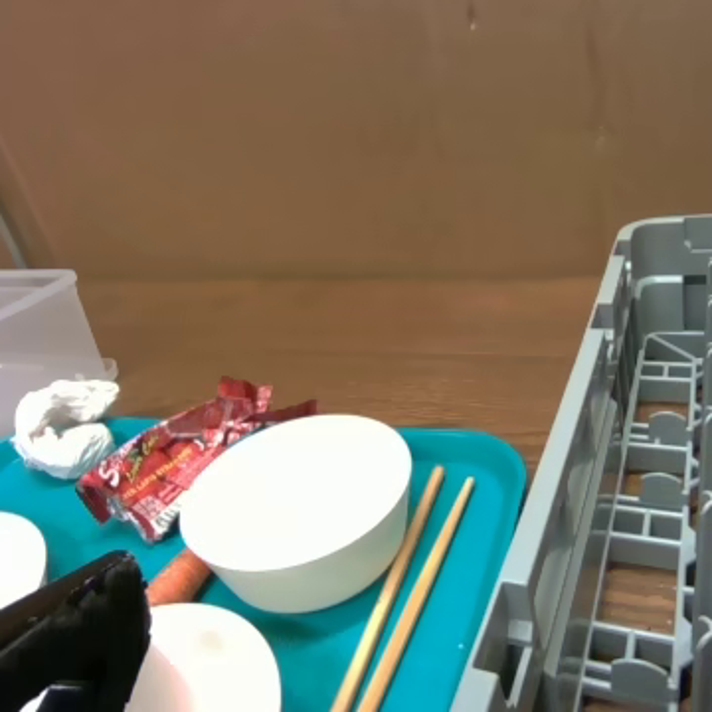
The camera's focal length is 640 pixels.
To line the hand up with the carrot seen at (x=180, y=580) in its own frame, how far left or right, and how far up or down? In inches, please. 5.4 left and 6.6 down
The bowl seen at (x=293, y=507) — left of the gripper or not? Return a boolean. True
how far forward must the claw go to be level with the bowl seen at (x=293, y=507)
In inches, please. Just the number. 7.7
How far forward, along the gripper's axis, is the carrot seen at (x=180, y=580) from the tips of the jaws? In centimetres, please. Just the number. 17.3
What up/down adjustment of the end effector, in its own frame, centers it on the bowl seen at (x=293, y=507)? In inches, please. 5.5 down
